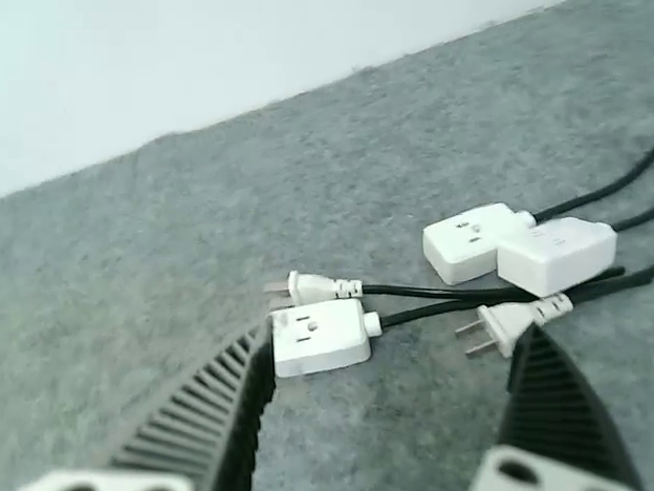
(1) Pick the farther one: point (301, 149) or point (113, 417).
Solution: point (301, 149)
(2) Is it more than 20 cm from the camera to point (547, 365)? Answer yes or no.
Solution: no
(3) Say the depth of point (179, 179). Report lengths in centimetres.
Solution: 38.0
